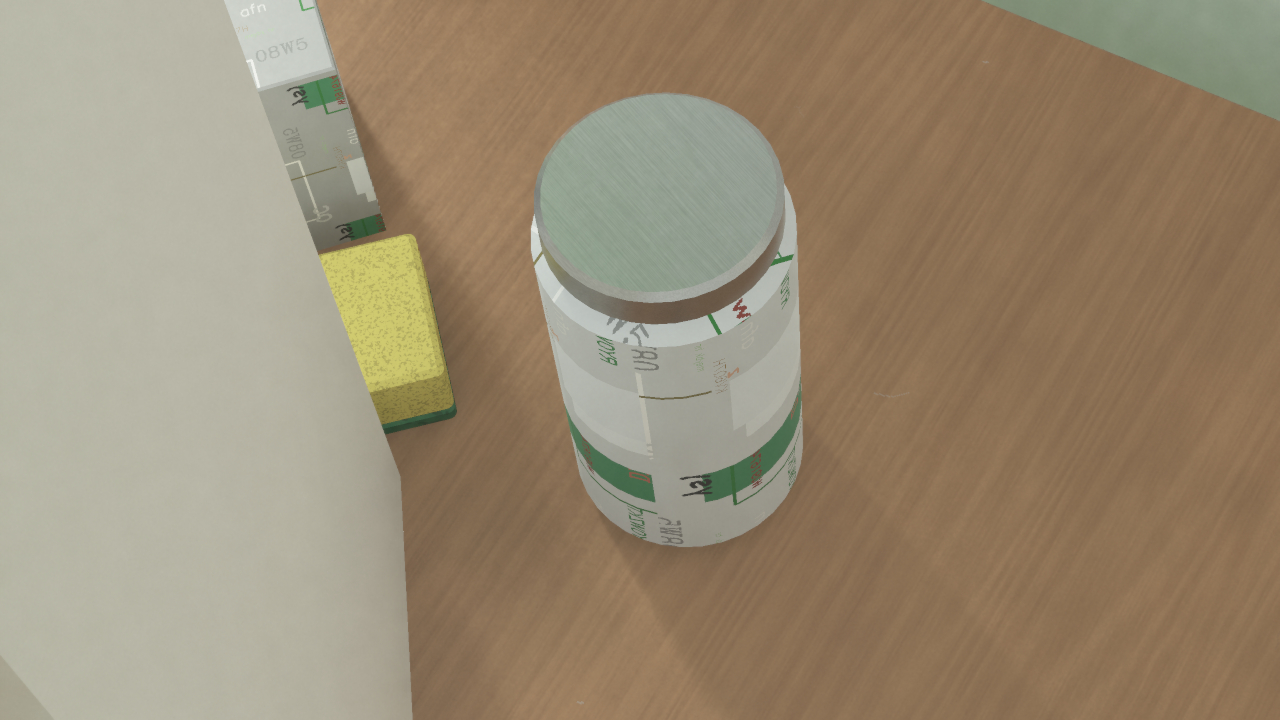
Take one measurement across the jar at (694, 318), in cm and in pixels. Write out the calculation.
Physical size ≈ 7.0 cm
Edges: (547, 324), (798, 315)
Size in pixels = √((798 - 547)² + (324 - 315)²) = 251 px
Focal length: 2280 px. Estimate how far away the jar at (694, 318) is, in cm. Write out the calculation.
Depth = focal length · physical size / size in pixels = 2280 · 7.0 / 251 = 63.6 cm
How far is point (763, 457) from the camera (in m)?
0.678
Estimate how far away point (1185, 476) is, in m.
0.716
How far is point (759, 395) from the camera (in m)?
0.644
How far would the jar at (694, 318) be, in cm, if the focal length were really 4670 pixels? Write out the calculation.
Depth = focal length · physical size / size in pixels = 4670 · 7.0 / 251 = 130.2 cm
